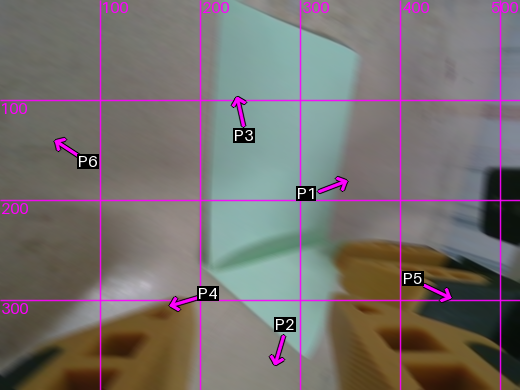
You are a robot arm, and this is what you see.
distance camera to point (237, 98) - 4.7 inches
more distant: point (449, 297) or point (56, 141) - point (449, 297)
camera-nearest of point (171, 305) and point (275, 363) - point (171, 305)
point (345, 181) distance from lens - 8.1 inches
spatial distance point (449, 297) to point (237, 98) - 4.8 inches
